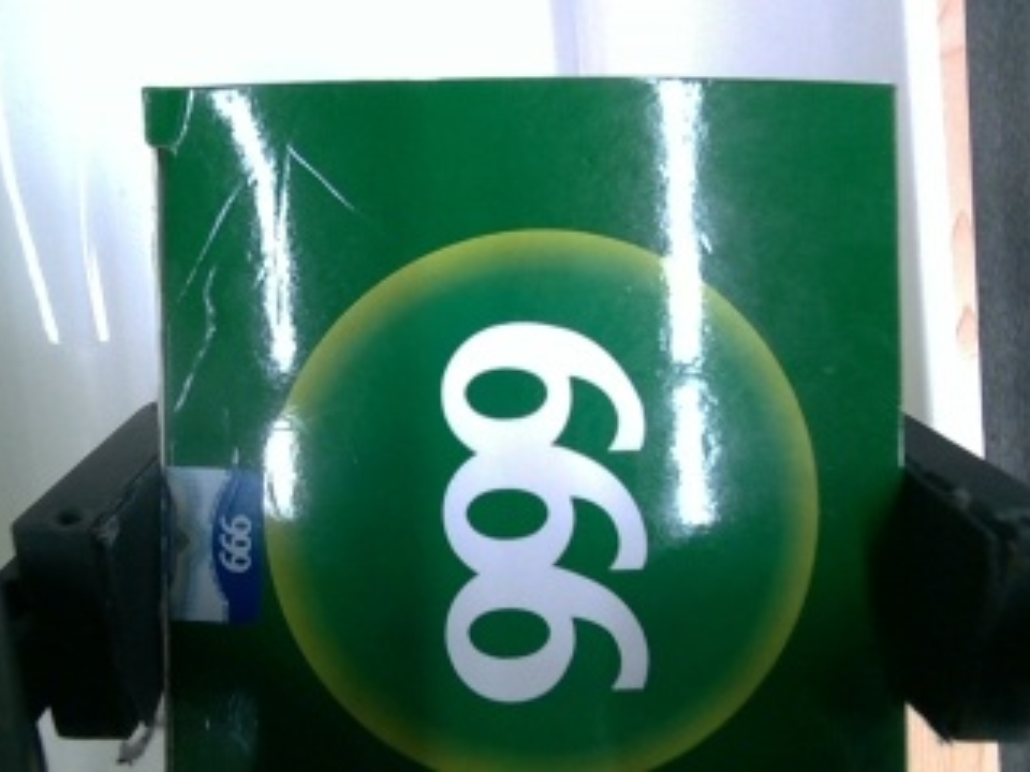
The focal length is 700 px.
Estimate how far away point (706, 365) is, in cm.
7.2
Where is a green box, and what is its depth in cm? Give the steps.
Pixel: (532, 313)
Edge pixels: (165, 431), (896, 423)
Apparent size = √((896 - 165)² + (431 - 423)²) = 731 px
Real size ≈ 7.7 cm
Distance from the camera = focal length × real size / apparent size = 700 × 7.7 / 731 = 7.4 cm
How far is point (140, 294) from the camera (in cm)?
22.1
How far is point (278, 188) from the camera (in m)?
0.072
